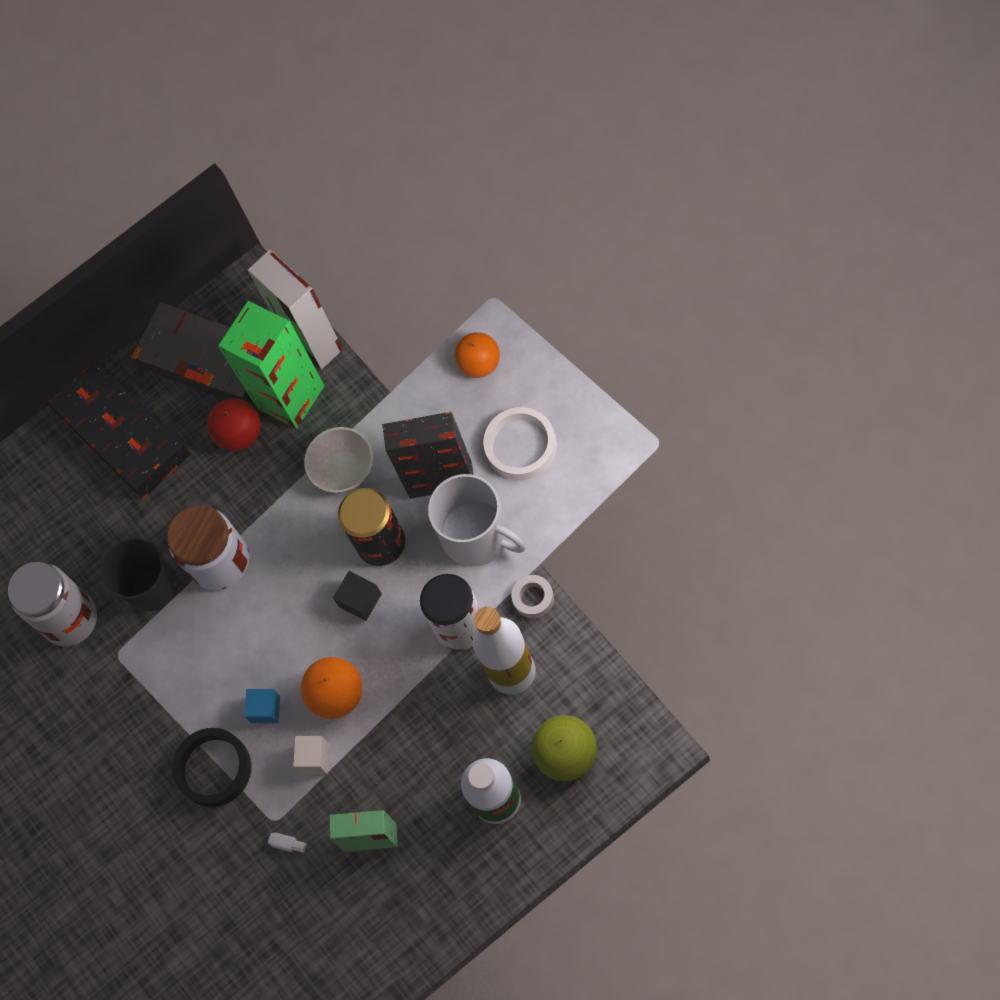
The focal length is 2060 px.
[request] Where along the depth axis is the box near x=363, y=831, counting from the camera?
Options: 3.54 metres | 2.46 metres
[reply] 2.46 metres
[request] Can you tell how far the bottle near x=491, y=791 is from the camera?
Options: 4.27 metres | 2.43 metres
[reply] 2.43 metres
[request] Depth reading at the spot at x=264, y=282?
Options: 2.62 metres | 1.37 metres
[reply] 2.62 metres
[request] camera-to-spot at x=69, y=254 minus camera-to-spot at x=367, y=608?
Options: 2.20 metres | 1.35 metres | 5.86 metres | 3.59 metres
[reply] 1.35 metres
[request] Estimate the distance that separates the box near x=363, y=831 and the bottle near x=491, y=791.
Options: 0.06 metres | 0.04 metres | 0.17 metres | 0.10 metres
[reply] 0.17 metres
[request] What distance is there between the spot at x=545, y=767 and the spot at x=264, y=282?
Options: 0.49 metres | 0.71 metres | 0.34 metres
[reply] 0.71 metres
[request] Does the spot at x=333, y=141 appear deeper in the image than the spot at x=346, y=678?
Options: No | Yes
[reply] Yes
